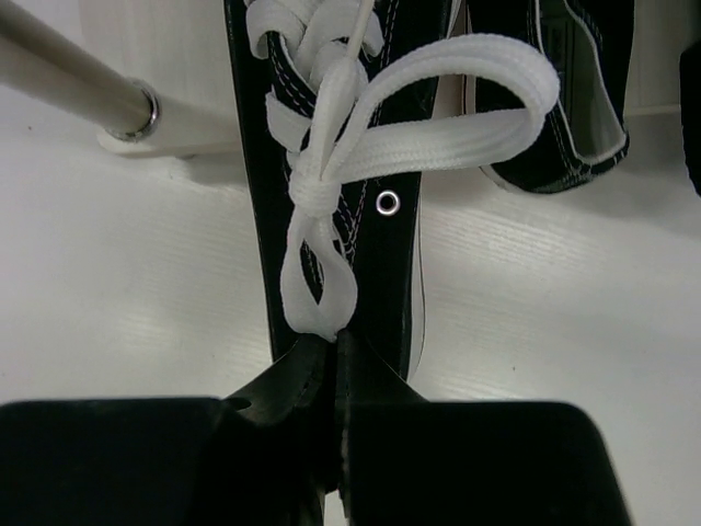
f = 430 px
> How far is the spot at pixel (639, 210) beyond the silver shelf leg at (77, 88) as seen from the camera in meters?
Roughly 0.118 m.
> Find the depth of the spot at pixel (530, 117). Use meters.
Roughly 0.089 m.
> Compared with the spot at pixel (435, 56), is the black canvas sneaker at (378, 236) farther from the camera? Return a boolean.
True
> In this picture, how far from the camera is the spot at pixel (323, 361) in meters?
Roughly 0.100 m.
